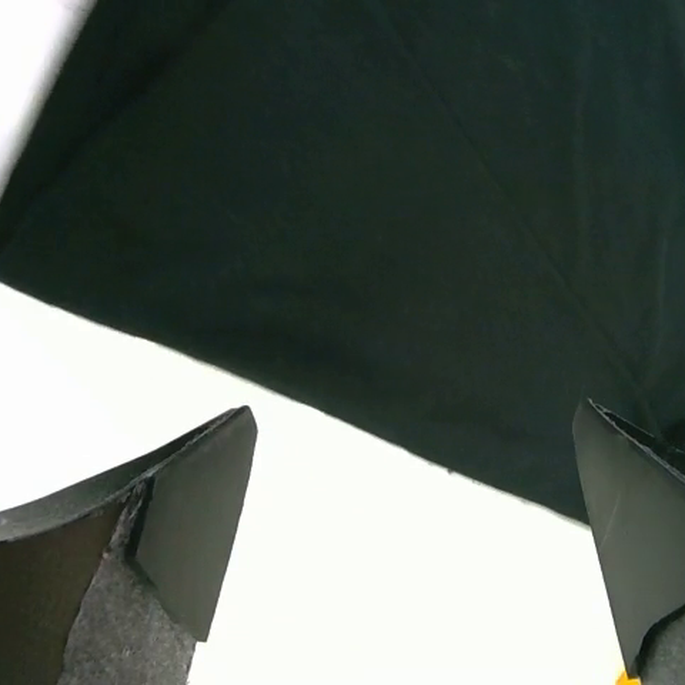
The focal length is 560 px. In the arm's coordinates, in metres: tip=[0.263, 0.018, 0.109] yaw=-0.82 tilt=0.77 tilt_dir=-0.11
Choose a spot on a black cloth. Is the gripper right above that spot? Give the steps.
Black cloth: pixel (445, 221)
Going straight down, the gripper lands at: (267, 313)
Error right in the image: about 0.089 m
Error up in the image: about 0.025 m
Image right, in the arm's axes = (cos(yaw), sin(yaw)) = (cos(-0.82), sin(-0.82)) = (0.682, -0.731)
Image up, in the arm's axes = (-sin(yaw), cos(yaw)) = (0.731, 0.682)
Move = error right * image right + error up * image up = 0.089 * (0.682, -0.731) + 0.025 * (0.731, 0.682) = (0.079, -0.048) m
Target = tip + move = (0.263, 0.018) + (0.079, -0.048) = (0.342, -0.030) m
Distance to move = sqrt(0.079^2 + (-0.048)^2) = 0.092 m
Lined up (within 0.02 m)? 0.092 >= 0.02, so no
